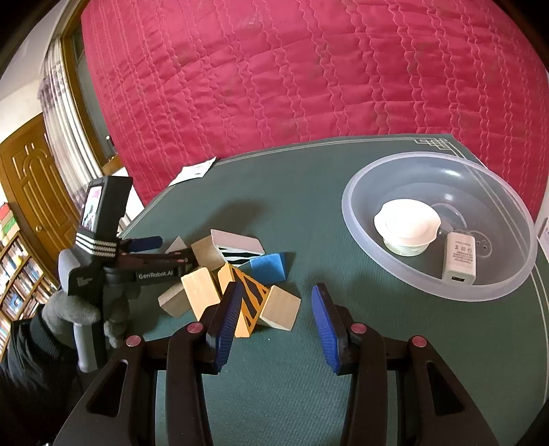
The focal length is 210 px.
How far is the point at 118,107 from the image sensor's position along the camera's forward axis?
1.886 feet

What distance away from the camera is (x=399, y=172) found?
0.233 meters

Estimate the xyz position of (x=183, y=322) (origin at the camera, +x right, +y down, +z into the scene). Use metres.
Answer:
(-0.092, 0.090, 0.185)

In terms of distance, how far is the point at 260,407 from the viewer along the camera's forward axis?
10.8 cm

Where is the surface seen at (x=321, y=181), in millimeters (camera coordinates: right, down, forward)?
(71, -78, 312)

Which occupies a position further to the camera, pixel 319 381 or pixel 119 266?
pixel 119 266

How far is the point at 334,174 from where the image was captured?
31.7 centimetres

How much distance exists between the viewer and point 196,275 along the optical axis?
0.175 m

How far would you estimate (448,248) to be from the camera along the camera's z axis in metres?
0.130

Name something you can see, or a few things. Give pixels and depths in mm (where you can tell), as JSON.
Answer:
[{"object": "clear plastic bowl", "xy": [360, 192]}, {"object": "small grey triangle", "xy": [177, 244], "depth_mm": 229}, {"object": "white USB charger", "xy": [459, 258]}, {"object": "red quilted cover", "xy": [308, 69], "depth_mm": 372}, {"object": "green table mat", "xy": [291, 205], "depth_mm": 287}, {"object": "blue block", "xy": [268, 266], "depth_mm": 195}]

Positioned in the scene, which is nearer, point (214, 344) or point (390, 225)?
point (214, 344)

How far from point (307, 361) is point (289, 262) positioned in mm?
100

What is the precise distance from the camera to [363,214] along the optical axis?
0.199 m

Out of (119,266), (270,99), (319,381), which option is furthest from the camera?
(270,99)

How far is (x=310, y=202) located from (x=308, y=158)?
0.524 ft

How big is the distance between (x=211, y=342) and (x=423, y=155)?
1.010ft

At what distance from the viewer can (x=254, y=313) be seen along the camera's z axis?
0.487ft

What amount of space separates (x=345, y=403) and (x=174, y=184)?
0.636m
